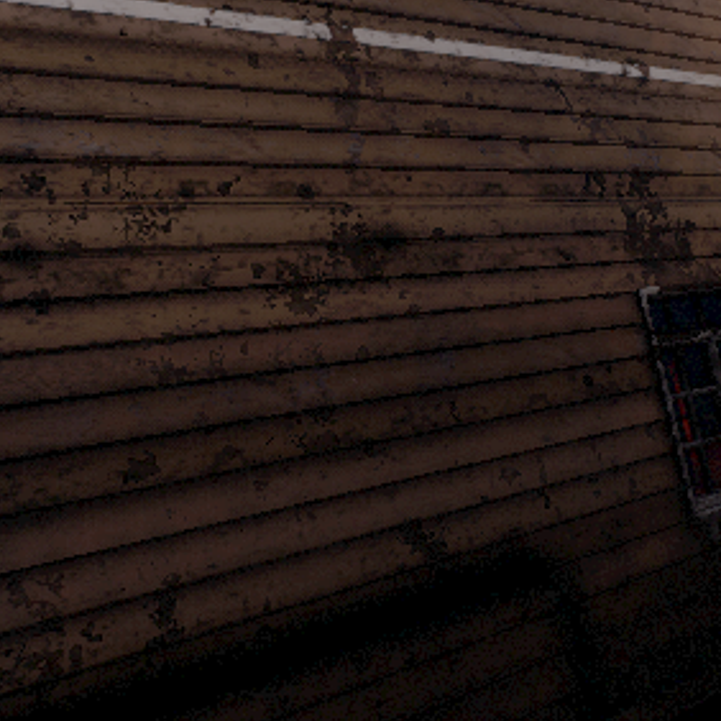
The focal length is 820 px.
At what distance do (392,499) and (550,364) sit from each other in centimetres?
136

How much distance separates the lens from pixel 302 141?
172 inches

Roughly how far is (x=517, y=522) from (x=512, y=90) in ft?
8.92

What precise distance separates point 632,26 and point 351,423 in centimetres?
394

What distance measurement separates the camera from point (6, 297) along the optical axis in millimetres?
3560

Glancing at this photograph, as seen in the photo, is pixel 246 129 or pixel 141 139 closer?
pixel 141 139

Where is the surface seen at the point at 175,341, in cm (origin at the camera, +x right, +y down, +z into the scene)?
(-85, -11, 390)

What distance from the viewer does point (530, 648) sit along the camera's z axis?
15.0 ft

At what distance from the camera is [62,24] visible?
12.5 feet

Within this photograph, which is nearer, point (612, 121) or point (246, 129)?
point (246, 129)

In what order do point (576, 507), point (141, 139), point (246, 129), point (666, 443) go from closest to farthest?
point (141, 139) < point (246, 129) < point (576, 507) < point (666, 443)

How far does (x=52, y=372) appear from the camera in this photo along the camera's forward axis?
3.62 m

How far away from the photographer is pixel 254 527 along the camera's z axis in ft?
13.0

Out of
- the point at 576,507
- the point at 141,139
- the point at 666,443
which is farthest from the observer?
the point at 666,443

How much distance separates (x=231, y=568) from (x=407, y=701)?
1117 mm

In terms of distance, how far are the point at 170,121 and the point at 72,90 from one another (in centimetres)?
46

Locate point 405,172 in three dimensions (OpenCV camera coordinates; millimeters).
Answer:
(269, -1108, 4658)

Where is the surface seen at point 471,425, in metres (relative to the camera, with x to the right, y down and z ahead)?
(0.63, 0.34, 4.62)

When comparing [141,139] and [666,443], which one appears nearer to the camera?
[141,139]

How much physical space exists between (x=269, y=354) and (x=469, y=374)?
1199 mm

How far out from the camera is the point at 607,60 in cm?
567

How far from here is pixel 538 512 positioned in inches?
187

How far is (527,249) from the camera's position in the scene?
5013mm
